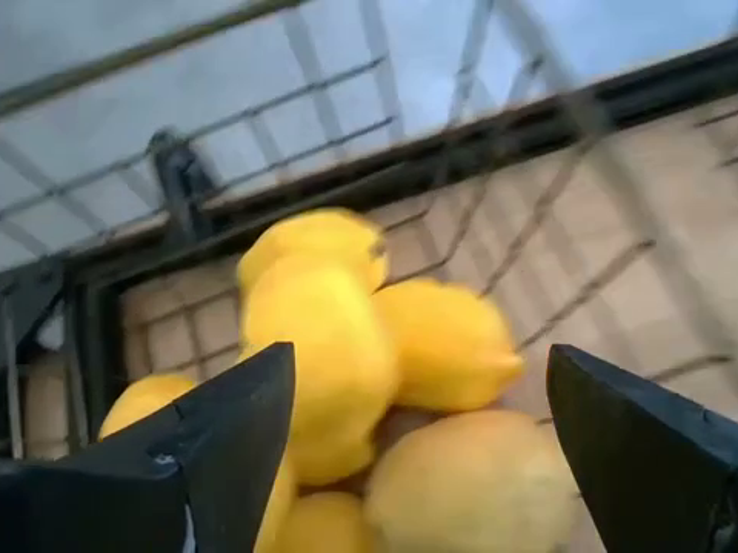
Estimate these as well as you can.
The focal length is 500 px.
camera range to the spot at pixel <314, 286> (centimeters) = 16
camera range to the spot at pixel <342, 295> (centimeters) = 16
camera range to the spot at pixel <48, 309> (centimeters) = 24
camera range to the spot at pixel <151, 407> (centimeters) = 19
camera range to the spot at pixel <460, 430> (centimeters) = 17
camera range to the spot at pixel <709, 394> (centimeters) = 21
